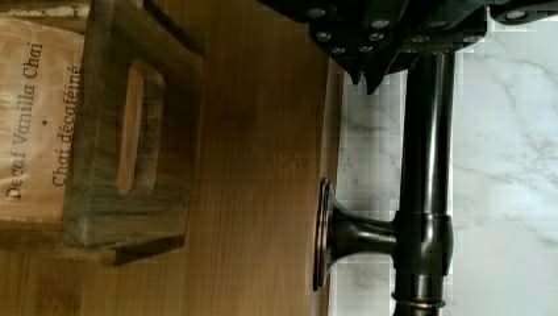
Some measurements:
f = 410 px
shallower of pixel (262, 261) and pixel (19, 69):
pixel (19, 69)
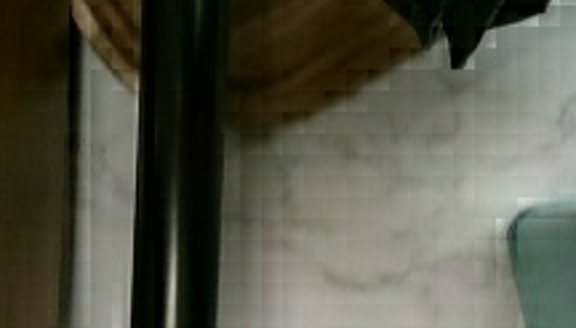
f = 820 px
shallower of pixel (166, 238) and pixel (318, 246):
pixel (166, 238)
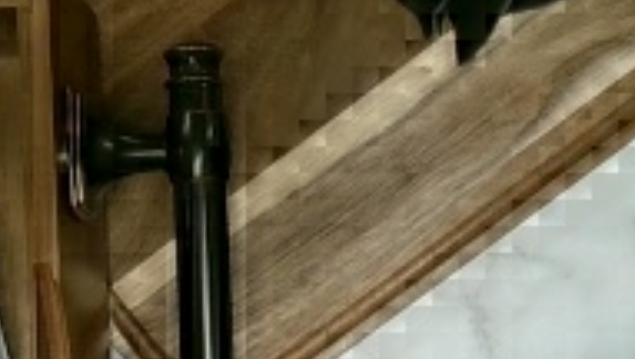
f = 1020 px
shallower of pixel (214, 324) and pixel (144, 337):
pixel (214, 324)
